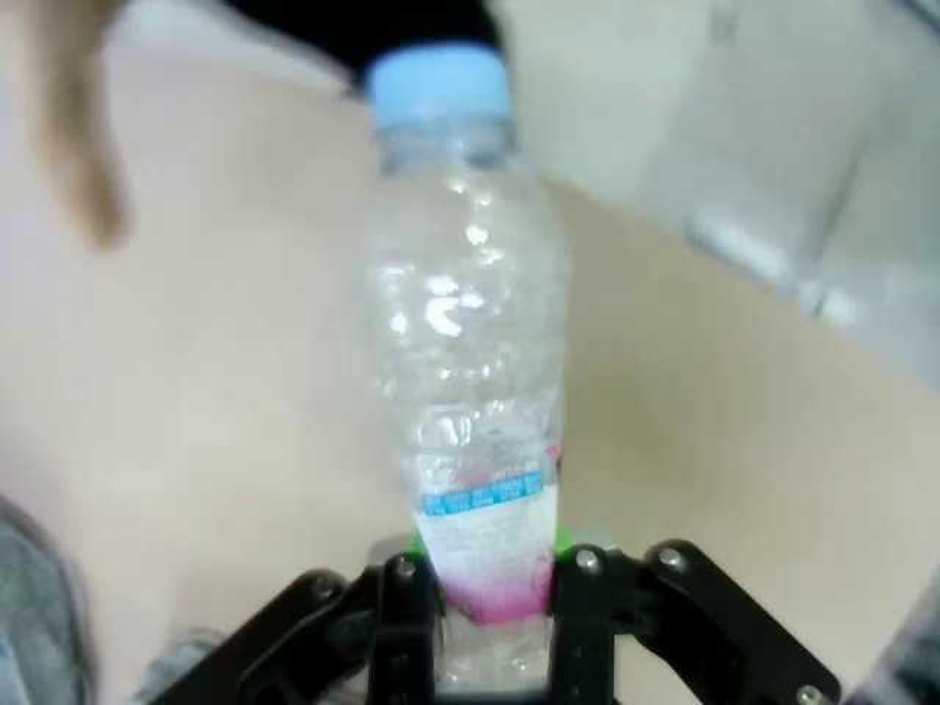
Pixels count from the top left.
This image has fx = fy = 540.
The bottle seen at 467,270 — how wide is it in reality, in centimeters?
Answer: 3.8 cm.
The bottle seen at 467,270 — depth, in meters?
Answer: 0.099 m.
